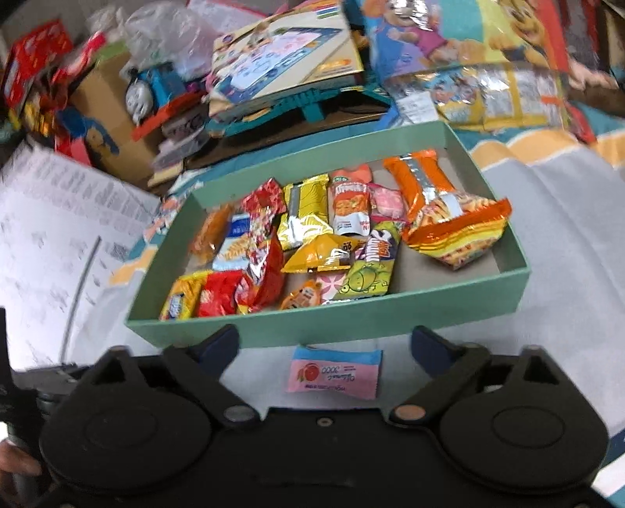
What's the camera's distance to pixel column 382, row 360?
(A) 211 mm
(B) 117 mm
A

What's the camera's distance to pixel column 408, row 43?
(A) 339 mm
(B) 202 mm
A

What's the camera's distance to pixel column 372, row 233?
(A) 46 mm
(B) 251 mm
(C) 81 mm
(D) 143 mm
B

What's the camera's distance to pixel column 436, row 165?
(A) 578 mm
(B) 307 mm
B

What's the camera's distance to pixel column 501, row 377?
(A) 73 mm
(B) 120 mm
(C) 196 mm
A

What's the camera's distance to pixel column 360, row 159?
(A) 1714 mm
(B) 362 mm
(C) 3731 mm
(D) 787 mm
B

